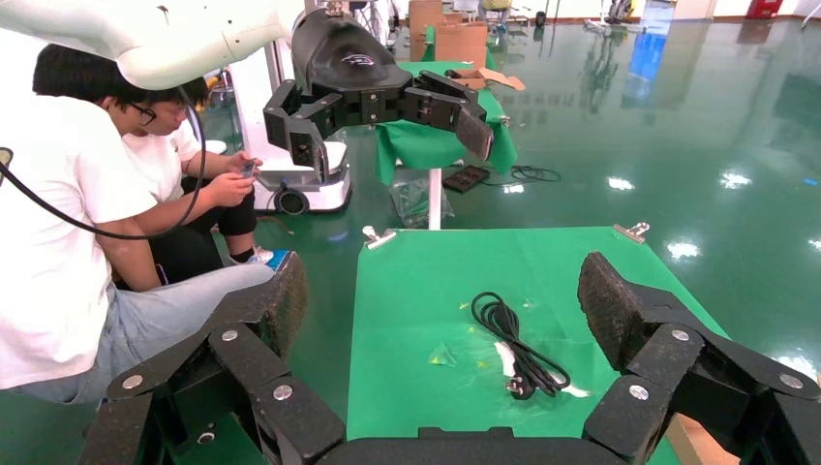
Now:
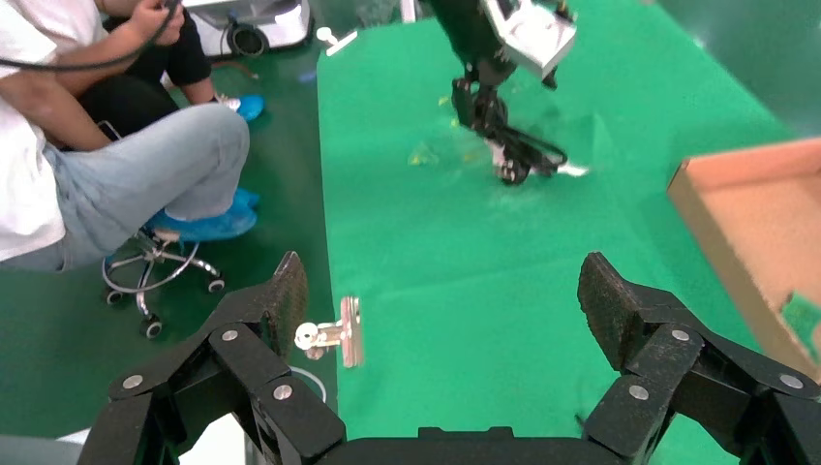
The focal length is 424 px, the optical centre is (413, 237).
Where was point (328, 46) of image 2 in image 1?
[370, 240]
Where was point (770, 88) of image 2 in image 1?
[759, 314]
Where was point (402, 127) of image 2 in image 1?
[426, 324]
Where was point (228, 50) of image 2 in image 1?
[273, 207]
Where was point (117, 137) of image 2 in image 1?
[165, 280]
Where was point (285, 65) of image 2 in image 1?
[319, 226]
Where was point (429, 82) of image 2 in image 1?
[452, 286]
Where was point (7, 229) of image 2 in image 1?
[47, 353]
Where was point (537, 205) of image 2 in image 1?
[541, 421]
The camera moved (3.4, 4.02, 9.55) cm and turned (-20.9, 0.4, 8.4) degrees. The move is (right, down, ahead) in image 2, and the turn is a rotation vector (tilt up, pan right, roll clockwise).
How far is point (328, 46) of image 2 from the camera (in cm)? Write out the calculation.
Same point in image 1: (370, 240)
Lens distortion: small
Without the rotation = (370, 240) rotated by (20.9, -0.4, -8.4) degrees = (353, 86)
Disparity in y = 86 - 46 = 40 px
Pixels from centre = 86 - 237 = -151 px
Depth = (focal length * move down - pixels from centre * move ahead) / disparity = (424 * 4.02 - (-151) * 9.55) / 40 = (1704.48 - (-1442.05)) / 40 = 3146.53 / 40 = 78.7 cm
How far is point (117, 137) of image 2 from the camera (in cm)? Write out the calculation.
Same point in image 1: (165, 280)
Lens distortion: small
Without the rotation = (165, 280) rotated by (20.9, -0.4, -8.4) degrees = (155, 161)
Disparity in x = 155 - 117 = 38 px
Pixels from centre = 155 - 413 = -258 px
Depth = (focal length * move right - pixels from centre * move ahead) / disparity = (424 * 3.4 - (-258) * 9.55) / 38 = (1441.6 - (-2463.9)) / 38 = 3905.5 / 38 = 102.8 cm
